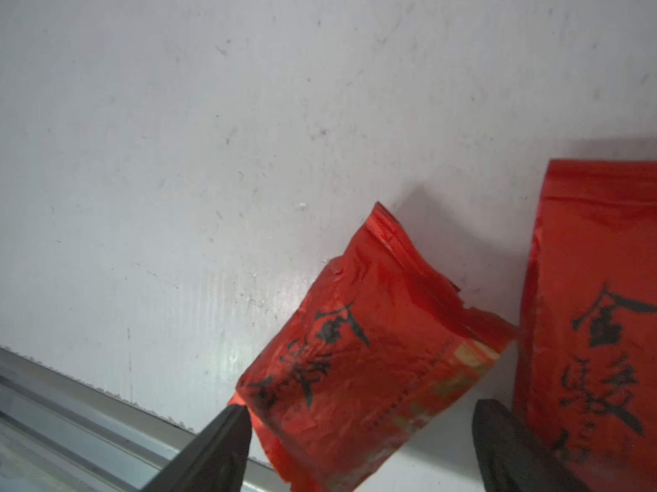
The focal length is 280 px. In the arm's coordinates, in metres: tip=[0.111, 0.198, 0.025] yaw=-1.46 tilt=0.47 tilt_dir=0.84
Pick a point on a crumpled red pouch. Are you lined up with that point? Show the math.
Crumpled red pouch: at (365, 362)
Spot straight below the gripper: (341, 410)
Error right in the image: about 0.011 m
Error up in the image: about 0.023 m
Image right, in the arm's axes = (cos(yaw), sin(yaw)) = (cos(-1.46), sin(-1.46)) = (0.111, -0.994)
Image up, in the arm's axes = (-sin(yaw), cos(yaw)) = (0.994, 0.111)
Move = error right * image right + error up * image up = 0.011 * (0.111, -0.994) + 0.023 * (0.994, 0.111) = (0.024, -0.008) m
New position = tip + move = (0.111, 0.198) + (0.024, -0.008) = (0.135, 0.190) m
Distance to move = sqrt(0.024^2 + (-0.008)^2) = 0.025 m
Lined up (within 0.02 m)? 0.025 >= 0.02, so no
